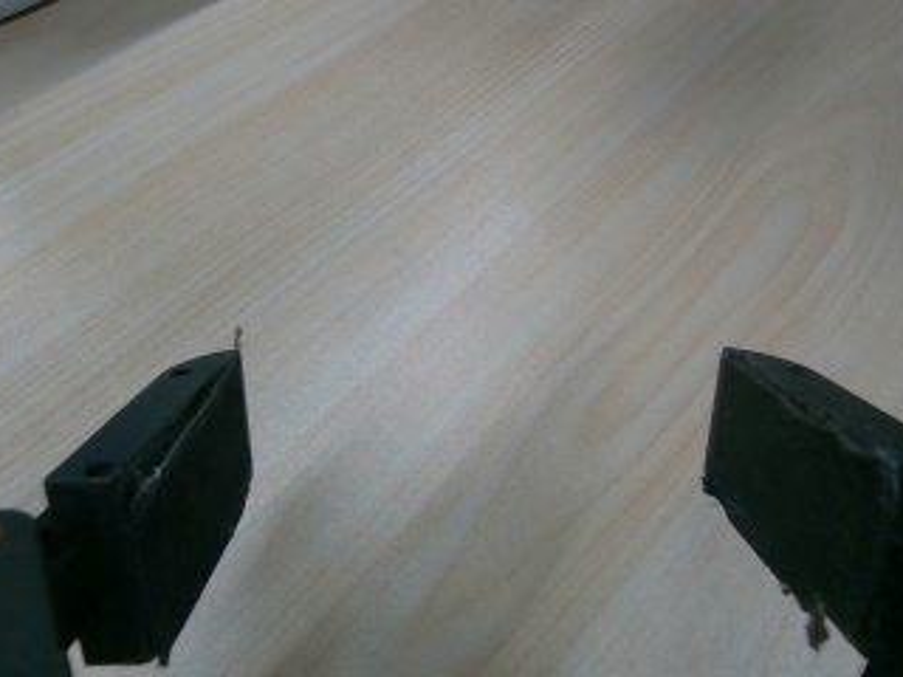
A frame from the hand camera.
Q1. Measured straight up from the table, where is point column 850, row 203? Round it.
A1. 0.00 m

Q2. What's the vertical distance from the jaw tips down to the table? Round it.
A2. 0.02 m

